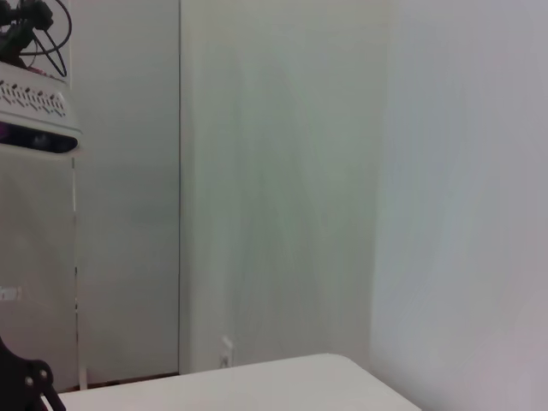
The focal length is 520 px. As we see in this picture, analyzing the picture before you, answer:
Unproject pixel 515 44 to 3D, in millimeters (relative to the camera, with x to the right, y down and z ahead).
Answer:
(227, -157, 503)

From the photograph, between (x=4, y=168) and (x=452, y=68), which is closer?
(x=452, y=68)

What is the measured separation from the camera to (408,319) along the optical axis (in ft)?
2.16

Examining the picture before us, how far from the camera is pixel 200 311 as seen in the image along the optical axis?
1.50 meters

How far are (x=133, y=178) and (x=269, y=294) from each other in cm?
66.4

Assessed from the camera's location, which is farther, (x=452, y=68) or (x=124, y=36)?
(x=124, y=36)

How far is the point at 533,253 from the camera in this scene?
1.612 feet

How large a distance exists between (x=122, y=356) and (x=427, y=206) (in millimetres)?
1343

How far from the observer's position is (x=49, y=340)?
1584mm

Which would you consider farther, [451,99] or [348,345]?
[348,345]

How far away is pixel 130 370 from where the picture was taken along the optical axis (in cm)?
168.9

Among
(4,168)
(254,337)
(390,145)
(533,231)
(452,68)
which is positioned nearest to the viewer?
(533,231)

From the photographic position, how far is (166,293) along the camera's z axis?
1677mm

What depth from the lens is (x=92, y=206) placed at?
154.5 cm

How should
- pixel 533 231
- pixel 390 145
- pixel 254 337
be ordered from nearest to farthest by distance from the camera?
pixel 533 231, pixel 390 145, pixel 254 337

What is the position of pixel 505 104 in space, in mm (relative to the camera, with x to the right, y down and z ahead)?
(222, -101, 515)

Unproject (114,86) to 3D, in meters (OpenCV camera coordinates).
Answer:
(-0.473, -0.344, 1.492)

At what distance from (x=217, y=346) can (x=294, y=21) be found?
864mm

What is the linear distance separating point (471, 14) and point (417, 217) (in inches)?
9.20

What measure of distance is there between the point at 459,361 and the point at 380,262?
16.9cm

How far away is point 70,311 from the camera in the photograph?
159.0cm

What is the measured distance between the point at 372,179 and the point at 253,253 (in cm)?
45.2

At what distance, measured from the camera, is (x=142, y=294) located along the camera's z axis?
1653 mm
